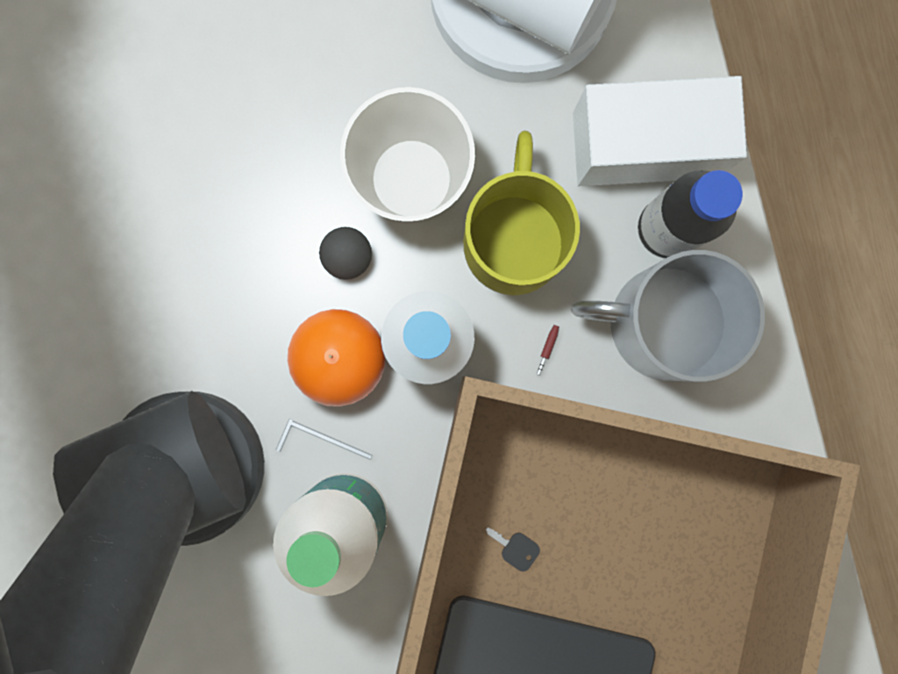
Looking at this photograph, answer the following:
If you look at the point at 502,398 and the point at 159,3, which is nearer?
the point at 502,398

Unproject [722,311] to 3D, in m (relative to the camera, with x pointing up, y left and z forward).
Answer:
(0.020, -0.207, 0.779)

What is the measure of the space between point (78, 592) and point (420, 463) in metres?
0.369

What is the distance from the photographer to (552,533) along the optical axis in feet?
2.536

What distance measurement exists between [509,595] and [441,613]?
52 millimetres

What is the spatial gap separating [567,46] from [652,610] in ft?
1.361

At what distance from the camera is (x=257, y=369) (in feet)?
2.559

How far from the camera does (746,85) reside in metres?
1.668

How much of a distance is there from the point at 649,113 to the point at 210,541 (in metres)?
0.448

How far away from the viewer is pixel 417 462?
0.778 m

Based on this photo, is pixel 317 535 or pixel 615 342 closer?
pixel 317 535

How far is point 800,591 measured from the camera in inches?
26.97

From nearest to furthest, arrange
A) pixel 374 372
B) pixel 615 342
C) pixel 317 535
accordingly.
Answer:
pixel 317 535 → pixel 374 372 → pixel 615 342

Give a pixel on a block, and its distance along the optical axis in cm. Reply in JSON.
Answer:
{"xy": [658, 130], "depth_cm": 71.1}

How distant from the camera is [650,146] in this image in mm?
710

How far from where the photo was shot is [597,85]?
0.712 meters

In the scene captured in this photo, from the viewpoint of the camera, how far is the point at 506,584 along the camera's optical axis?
2.531ft

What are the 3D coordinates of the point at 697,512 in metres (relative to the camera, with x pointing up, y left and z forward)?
(-0.132, -0.188, 0.774)

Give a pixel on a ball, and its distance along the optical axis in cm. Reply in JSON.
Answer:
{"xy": [345, 253], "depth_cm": 74.4}
